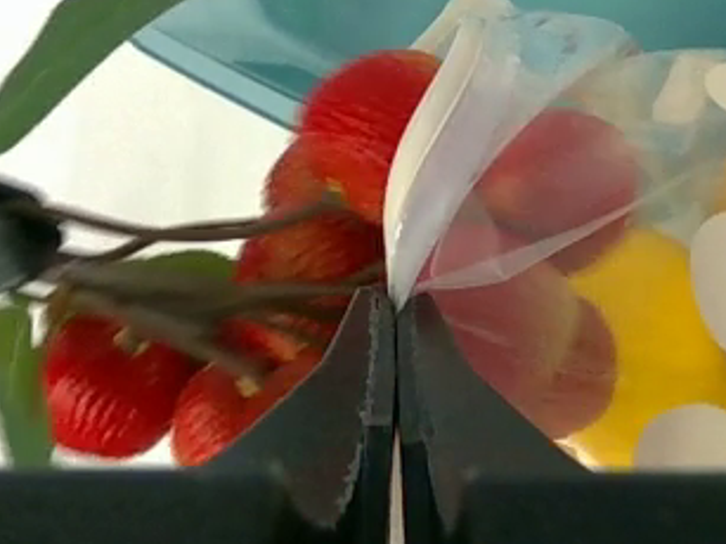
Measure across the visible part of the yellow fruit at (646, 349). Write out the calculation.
True size ≈ 3.4 cm
Opposite edges: (645, 230), (648, 421)
Size in pixels = √((648 - 645)² + (421 - 230)²) = 191 px
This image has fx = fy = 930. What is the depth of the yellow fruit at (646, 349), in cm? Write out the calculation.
Distance = focal length · true size / size in pixels = 930 · 3.4 / 191 = 16.6 cm
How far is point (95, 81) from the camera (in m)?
0.62
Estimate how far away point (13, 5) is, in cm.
68.5
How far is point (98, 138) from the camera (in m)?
0.61
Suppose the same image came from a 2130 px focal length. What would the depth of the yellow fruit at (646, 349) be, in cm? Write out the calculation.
Distance = focal length · true size / size in pixels = 2130 · 3.4 / 191 = 37.9 cm
